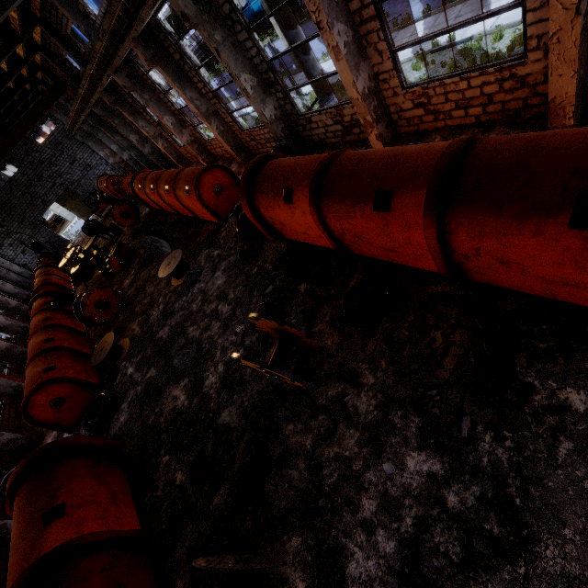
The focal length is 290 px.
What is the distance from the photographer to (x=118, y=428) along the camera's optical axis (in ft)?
34.1

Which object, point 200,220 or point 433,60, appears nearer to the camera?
point 433,60

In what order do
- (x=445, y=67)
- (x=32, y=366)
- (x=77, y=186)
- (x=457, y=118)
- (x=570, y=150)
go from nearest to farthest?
(x=570, y=150)
(x=457, y=118)
(x=445, y=67)
(x=32, y=366)
(x=77, y=186)

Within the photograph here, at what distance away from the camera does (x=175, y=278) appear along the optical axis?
45.6ft

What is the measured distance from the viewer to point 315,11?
682 cm

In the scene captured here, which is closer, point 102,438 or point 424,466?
point 424,466

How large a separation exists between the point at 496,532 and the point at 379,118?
31.8ft

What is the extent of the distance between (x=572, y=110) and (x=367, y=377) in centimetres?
655

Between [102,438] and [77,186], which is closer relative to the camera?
[102,438]

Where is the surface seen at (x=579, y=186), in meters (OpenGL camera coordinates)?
(3.48, 1.32, -3.58)

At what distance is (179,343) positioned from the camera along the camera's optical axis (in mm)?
10938

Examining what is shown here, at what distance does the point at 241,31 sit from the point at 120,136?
22929 millimetres

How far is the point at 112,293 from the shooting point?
1548 centimetres

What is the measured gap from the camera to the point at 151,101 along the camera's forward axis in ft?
53.4

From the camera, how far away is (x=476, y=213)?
14.7 ft

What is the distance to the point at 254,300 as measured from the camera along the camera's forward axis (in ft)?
31.2

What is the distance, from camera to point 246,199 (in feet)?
30.3

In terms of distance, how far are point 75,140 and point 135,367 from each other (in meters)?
37.2

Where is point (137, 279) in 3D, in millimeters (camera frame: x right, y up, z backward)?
(-9025, 820, -16938)

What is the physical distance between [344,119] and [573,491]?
10.9m

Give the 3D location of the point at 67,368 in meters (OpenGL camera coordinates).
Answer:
(-9.49, -3.14, -12.32)

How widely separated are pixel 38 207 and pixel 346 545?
45362 millimetres

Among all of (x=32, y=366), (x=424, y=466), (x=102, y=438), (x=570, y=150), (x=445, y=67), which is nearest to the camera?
(x=570, y=150)
